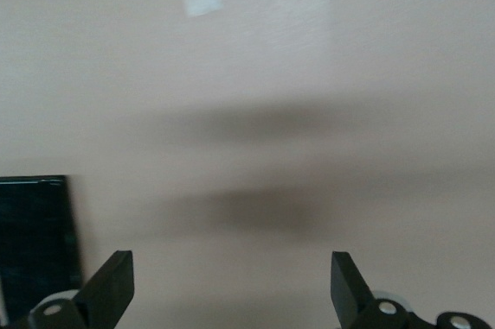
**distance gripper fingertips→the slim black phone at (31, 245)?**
0.217 m.

